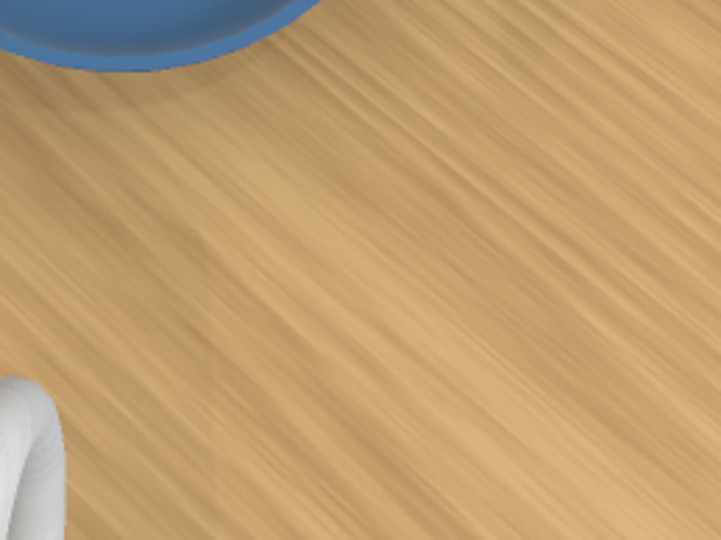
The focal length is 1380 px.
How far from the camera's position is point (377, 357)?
0.803 feet

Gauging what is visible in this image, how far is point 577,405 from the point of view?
0.800 feet

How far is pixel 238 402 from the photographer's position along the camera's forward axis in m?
0.239

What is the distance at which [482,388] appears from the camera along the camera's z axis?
0.800 ft

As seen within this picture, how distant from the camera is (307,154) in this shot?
0.855ft

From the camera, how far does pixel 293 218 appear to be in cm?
25.5
